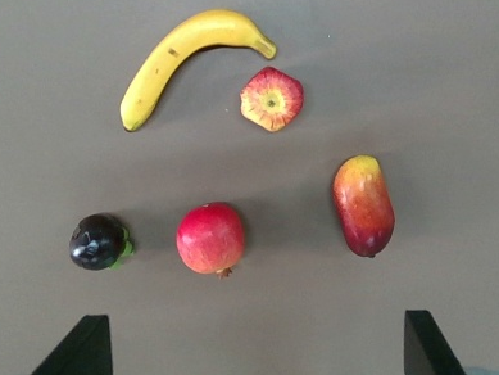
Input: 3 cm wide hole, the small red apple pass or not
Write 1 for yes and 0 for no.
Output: 0
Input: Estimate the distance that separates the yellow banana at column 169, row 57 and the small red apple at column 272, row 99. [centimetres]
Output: Measured point to point, the yellow banana and the small red apple are 11.9 cm apart.
